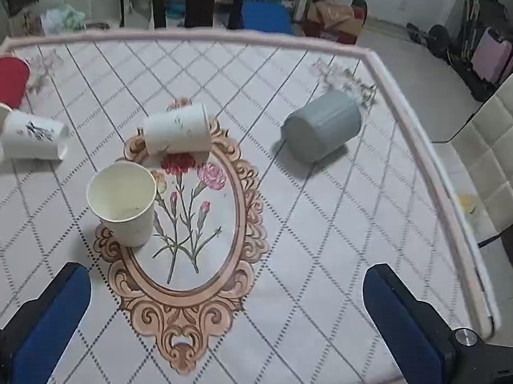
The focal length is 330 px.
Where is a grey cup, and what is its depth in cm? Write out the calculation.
Pixel: (322, 125)
Opposite edges: (309, 103), (336, 147)
Size in pixels = √((336 − 309)² + (147 − 103)²) = 52 px
Real size ≈ 7.6 cm
Distance = focal length × real size / size in pixels = 330 × 7.6 / 52 = 48.2 cm
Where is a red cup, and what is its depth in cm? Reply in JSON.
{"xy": [7, 79], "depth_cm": 45.5}
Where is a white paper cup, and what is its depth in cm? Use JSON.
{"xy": [28, 135], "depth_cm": 39.9}
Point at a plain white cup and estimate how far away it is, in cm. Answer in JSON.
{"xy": [122, 193], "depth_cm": 35.6}
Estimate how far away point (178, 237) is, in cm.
40.0
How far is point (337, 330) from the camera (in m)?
0.345
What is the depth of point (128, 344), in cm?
31.4
